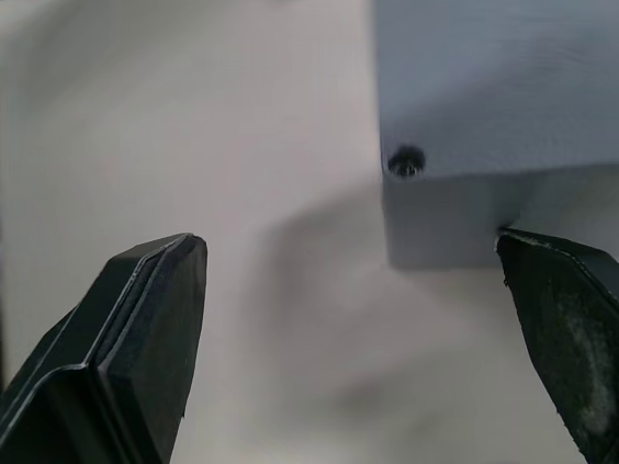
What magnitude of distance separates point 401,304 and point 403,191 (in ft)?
0.18

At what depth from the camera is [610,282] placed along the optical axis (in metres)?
0.07

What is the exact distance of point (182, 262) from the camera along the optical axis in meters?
0.08

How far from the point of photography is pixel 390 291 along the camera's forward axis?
0.13 meters

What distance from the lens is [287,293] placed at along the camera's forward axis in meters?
0.14

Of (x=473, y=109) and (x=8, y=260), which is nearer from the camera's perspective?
(x=473, y=109)

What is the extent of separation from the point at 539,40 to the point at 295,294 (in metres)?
0.09

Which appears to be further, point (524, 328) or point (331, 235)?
point (331, 235)

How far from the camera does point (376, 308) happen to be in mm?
130

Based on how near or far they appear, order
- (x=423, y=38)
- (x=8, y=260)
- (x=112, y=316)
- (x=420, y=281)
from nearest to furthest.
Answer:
1. (x=112, y=316)
2. (x=423, y=38)
3. (x=420, y=281)
4. (x=8, y=260)

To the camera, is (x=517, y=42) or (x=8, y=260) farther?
(x=8, y=260)

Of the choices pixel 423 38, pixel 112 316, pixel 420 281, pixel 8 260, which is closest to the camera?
pixel 112 316

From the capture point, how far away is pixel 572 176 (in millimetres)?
75

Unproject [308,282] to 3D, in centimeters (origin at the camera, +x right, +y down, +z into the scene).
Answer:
(0.0, 1.6, 13.8)

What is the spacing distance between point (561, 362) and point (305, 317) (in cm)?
7.3

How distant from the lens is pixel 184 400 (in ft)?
0.26

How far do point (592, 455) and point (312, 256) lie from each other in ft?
0.30

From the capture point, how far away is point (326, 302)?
0.13 m

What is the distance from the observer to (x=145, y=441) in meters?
0.06

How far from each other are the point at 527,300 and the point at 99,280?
0.08 m

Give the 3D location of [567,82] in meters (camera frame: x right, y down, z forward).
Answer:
(0.048, -0.028, 0.078)

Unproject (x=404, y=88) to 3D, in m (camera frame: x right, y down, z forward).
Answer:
(0.019, -0.028, 0.083)

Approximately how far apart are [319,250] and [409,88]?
70 mm
